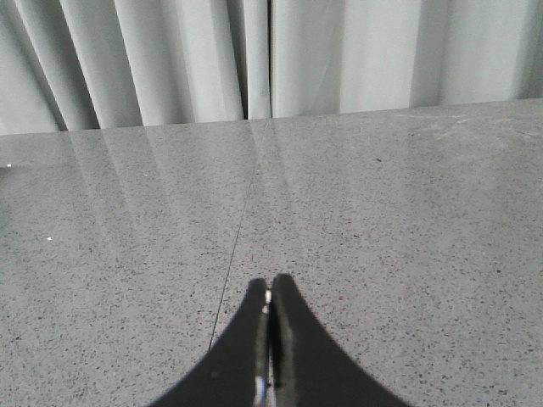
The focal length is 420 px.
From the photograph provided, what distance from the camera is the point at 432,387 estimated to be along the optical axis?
27.4 centimetres

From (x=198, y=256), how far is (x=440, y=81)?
0.527m

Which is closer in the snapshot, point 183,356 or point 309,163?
point 183,356

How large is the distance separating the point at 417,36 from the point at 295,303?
654 millimetres

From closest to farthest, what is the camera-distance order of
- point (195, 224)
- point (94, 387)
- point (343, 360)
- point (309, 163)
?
1. point (343, 360)
2. point (94, 387)
3. point (195, 224)
4. point (309, 163)

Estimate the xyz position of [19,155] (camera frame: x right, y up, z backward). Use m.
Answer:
(-0.419, 0.064, -0.711)

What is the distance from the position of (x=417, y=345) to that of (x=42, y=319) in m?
0.310

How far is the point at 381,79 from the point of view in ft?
2.296

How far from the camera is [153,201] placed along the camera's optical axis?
0.528 metres

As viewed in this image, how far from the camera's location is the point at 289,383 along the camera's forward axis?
0.224 ft

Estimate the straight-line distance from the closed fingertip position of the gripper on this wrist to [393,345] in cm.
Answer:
22.2

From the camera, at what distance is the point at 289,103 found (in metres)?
0.724

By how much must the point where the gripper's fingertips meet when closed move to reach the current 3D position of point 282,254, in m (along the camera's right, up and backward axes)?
(0.011, -0.028, -0.291)

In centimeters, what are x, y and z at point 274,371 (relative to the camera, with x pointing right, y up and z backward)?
(0.1, -4.1, -9.7)

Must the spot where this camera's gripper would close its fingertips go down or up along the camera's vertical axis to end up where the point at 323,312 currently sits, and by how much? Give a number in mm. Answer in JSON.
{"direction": "down", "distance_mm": 64}

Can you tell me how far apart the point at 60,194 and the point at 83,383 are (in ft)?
1.093

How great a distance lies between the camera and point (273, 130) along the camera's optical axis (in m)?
0.689

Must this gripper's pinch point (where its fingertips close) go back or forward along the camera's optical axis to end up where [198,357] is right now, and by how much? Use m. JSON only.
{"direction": "forward", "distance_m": 0.198}

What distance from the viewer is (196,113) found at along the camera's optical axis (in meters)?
0.760

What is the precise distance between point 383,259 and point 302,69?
0.412 metres

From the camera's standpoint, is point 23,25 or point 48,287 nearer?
point 48,287

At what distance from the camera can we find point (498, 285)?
344 mm

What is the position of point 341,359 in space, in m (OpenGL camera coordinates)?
(0.013, -0.029, -0.074)

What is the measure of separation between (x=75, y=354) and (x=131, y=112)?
0.559m

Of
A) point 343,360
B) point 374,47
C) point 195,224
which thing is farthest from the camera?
point 374,47

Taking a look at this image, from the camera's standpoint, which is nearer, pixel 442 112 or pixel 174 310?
pixel 174 310

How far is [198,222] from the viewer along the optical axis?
474mm
